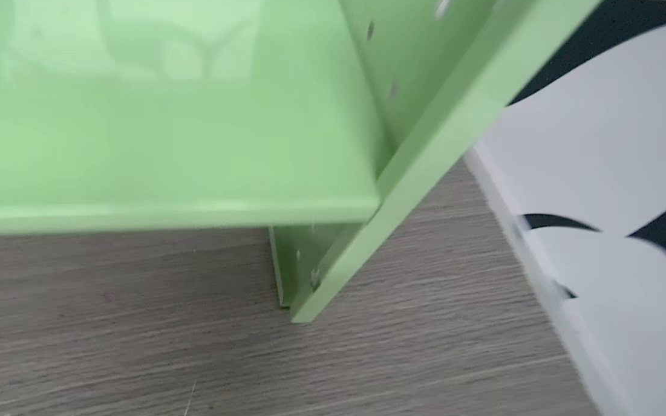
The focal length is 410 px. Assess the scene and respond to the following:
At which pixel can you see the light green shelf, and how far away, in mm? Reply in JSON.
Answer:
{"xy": [21, 143], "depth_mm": 112}

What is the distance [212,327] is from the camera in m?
0.22

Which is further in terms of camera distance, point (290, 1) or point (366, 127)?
point (290, 1)

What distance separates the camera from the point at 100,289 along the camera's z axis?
0.21m

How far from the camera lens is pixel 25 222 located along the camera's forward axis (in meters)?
0.10

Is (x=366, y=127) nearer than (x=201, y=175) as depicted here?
No

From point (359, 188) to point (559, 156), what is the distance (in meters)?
0.28

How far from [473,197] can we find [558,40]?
0.794 ft

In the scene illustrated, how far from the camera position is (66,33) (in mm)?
140

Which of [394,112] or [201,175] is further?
[394,112]

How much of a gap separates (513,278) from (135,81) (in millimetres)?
271

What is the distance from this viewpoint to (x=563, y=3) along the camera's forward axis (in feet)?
0.33

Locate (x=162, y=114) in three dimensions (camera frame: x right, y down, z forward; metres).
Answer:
(-0.060, -0.031, 0.135)

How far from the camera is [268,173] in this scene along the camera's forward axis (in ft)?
0.45

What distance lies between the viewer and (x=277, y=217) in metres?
0.13

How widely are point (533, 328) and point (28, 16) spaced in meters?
0.32

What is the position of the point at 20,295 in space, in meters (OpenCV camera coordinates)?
(-0.175, 0.046, 0.193)

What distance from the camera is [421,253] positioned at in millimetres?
298
